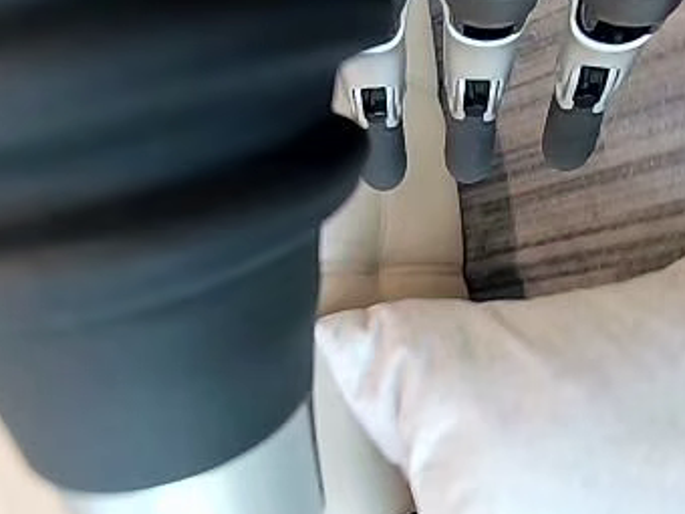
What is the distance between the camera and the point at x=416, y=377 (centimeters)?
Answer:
39.7 centimeters
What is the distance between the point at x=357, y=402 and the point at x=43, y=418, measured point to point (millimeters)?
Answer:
384 millimeters
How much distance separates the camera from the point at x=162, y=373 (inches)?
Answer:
2.5 inches
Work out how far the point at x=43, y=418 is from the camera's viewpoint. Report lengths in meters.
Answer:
0.067 meters
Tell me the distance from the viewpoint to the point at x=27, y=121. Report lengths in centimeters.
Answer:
5.1 centimeters
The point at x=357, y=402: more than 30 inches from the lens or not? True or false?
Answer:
false
